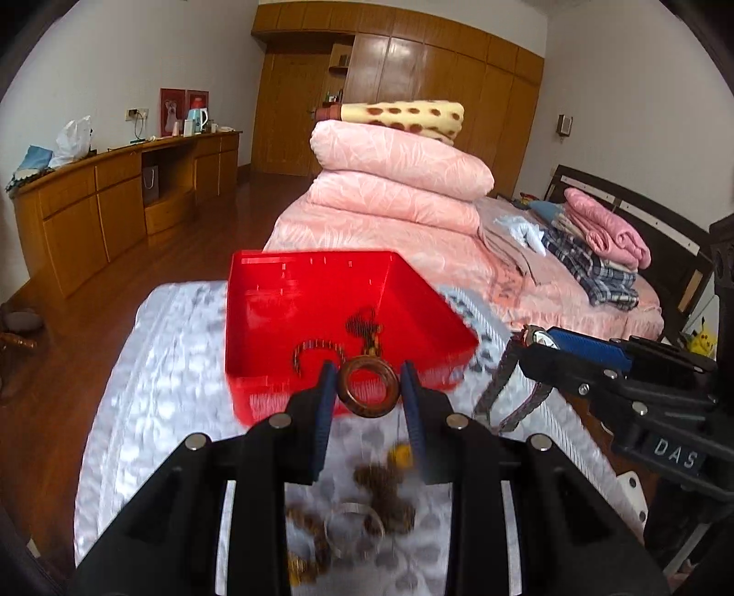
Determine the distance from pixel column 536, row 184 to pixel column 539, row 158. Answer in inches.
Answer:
13.4 in
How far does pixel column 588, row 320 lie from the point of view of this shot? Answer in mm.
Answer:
871 mm
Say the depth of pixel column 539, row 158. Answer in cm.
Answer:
253.2 cm
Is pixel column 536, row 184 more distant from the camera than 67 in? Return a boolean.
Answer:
true
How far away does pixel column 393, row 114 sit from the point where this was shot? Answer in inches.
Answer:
32.1 in
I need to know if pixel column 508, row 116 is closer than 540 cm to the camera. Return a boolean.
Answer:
true
